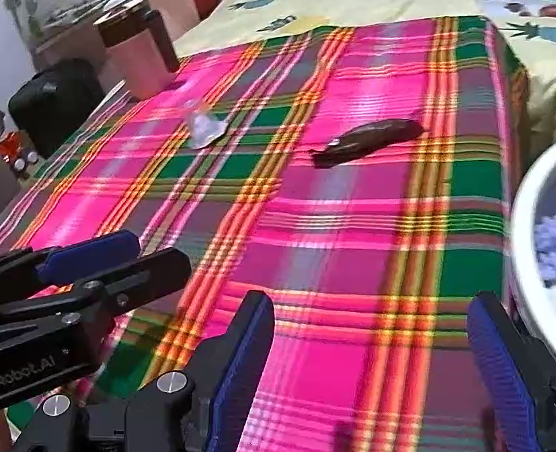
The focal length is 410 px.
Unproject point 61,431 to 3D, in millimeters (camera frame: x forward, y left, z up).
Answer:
(66, 45, -40)

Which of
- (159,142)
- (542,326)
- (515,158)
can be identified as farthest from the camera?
(159,142)

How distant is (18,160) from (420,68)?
46.55 inches

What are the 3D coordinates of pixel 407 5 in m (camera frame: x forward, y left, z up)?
(0.732, -0.250, 0.453)

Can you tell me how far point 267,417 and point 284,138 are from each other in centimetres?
23.7

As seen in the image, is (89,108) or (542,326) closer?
(542,326)

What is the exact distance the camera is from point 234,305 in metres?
0.241

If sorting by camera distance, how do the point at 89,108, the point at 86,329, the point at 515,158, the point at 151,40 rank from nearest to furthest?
the point at 86,329 → the point at 515,158 → the point at 151,40 → the point at 89,108

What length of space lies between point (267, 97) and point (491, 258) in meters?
0.301

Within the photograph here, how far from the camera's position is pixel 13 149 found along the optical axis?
1.062m

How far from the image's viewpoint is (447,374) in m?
0.167

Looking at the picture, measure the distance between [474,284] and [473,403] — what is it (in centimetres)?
6.5

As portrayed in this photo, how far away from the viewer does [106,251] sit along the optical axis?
0.676ft

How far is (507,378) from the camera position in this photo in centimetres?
7.5

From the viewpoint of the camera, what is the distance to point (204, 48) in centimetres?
90.7

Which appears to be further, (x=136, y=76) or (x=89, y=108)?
(x=89, y=108)

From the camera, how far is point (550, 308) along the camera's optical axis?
0.158 metres

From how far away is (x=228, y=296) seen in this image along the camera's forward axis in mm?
247

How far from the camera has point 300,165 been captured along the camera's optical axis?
314 mm

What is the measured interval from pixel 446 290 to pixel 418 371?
47 mm

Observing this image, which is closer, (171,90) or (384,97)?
(384,97)

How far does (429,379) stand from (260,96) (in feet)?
1.139

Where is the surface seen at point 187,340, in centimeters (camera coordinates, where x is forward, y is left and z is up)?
(23.4, 5.5, -6.7)
